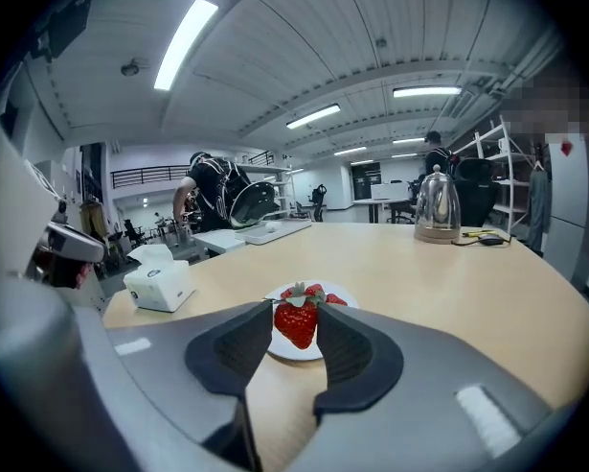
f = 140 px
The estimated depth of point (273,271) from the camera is fourteen inches.
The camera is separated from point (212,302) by ten inches.
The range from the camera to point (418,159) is one hundred fifty-one inches.
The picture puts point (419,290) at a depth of eight inches.
